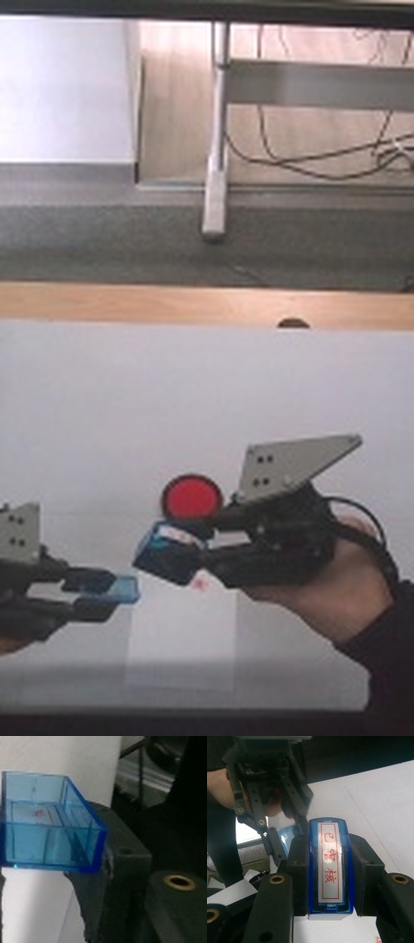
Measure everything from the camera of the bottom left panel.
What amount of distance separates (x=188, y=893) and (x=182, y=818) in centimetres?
30.1

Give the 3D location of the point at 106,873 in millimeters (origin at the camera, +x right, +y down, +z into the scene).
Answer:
(0, 9, 92)

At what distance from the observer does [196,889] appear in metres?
0.085

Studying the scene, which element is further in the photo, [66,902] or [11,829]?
[66,902]

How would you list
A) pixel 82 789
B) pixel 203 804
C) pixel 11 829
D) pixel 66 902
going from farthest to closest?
1. pixel 203 804
2. pixel 82 789
3. pixel 66 902
4. pixel 11 829

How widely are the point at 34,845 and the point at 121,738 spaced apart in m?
0.306

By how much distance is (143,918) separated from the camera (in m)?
0.090

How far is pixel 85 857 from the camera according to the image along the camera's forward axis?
0.095 meters

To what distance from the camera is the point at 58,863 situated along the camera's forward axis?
9.4 centimetres

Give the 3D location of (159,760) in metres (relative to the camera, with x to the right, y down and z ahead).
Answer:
(0.120, -0.178, 0.864)

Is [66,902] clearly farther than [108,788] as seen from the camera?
No

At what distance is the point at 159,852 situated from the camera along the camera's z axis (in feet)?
1.001

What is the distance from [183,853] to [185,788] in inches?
7.73

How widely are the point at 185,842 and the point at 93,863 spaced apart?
10.15 inches

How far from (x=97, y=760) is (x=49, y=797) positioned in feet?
0.688

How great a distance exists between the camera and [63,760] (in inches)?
12.64

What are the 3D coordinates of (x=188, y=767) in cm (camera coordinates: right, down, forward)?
(10.0, -8.9, 47.9)

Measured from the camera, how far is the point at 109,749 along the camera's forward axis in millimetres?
358

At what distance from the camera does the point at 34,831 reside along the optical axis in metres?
0.091

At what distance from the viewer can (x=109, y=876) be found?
0.091 meters

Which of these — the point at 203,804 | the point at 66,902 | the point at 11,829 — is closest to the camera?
the point at 11,829

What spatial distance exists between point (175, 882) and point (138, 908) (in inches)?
0.44

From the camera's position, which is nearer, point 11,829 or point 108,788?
point 11,829
